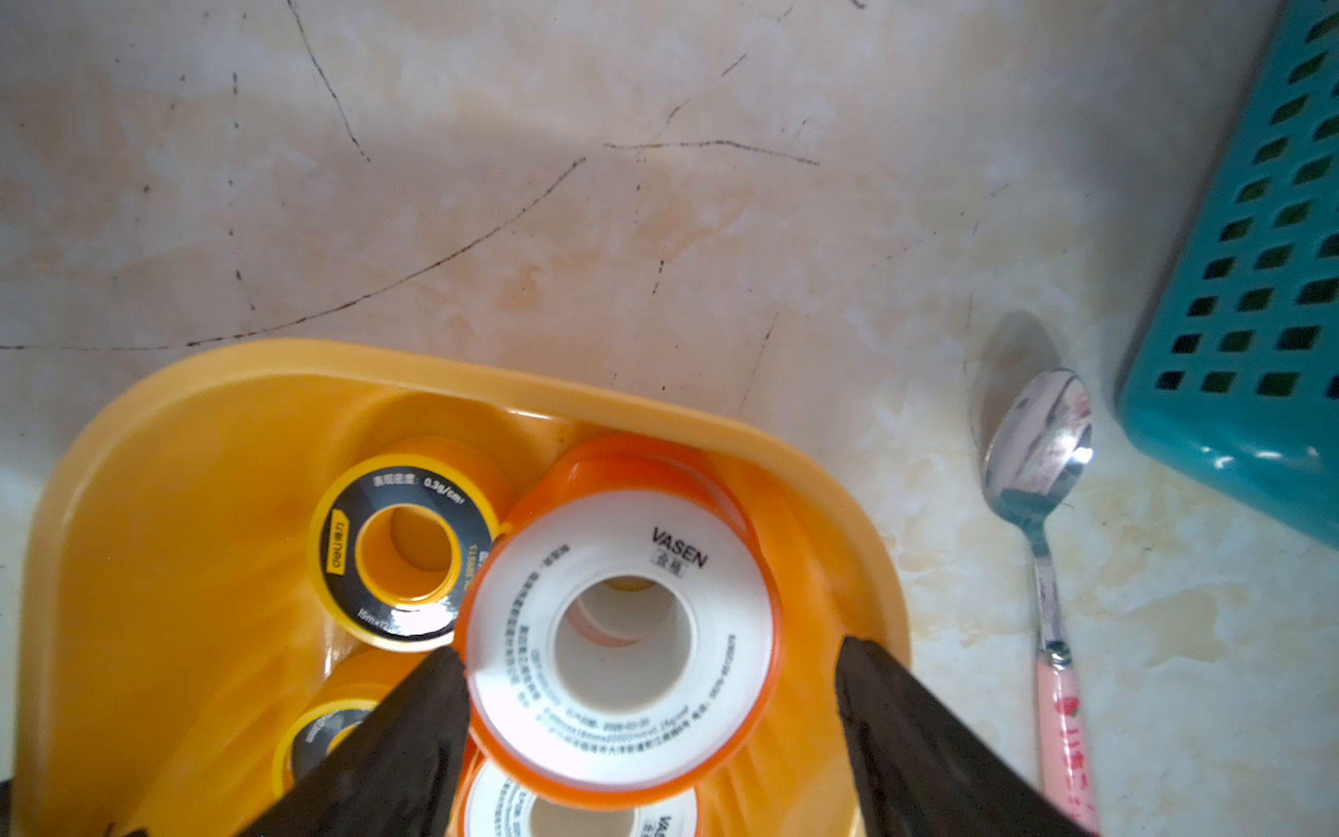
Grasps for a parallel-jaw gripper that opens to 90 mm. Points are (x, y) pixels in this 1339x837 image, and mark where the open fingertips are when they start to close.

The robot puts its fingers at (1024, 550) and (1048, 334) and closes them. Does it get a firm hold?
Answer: Yes

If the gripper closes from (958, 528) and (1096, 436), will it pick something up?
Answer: No

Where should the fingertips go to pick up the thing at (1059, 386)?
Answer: [[1013, 571], [1018, 312]]

